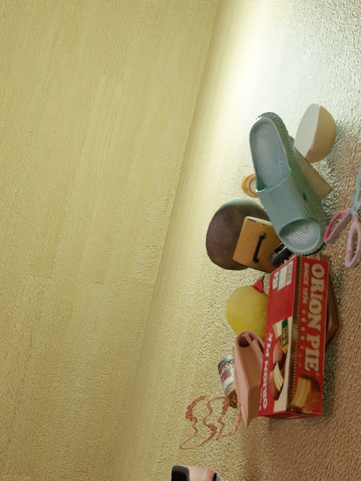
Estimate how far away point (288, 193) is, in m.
1.042
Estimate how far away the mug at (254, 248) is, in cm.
122.5
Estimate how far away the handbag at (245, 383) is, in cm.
104.7
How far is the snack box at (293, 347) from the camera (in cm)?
94.4
